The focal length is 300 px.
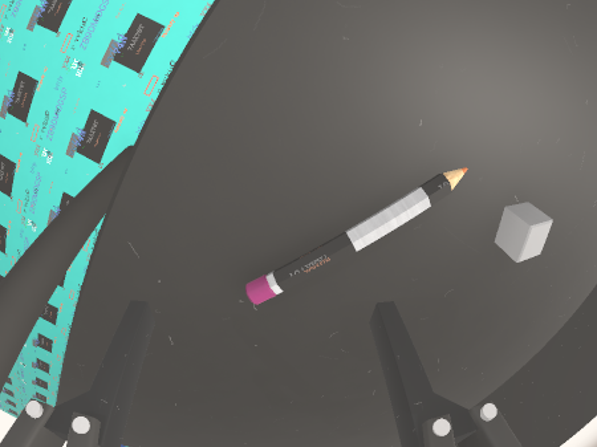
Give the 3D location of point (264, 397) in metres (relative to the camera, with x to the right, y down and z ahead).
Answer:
(-0.021, 0.128, 0.199)

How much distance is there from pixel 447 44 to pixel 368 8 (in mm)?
38

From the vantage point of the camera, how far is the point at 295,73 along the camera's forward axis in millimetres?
96

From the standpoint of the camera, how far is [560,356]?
0.394 m

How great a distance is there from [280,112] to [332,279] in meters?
0.083

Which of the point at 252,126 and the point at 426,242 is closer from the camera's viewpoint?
the point at 252,126

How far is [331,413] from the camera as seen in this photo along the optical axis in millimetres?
235

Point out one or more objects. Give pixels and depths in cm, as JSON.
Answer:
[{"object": "pencil", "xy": [353, 238], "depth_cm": 12.6}, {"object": "cube", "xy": [523, 231], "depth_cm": 13.5}]

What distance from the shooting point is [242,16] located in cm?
8.3

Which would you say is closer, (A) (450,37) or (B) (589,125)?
(A) (450,37)

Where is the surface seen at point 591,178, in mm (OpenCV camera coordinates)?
(234, -29, 162)

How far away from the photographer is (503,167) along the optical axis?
0.135m

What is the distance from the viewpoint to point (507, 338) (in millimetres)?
245

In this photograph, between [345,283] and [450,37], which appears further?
[345,283]

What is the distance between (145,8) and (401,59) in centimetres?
102.3

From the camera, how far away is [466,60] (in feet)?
0.340

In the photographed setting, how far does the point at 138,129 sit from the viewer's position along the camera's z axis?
0.920 m

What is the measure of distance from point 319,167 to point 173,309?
0.099 meters
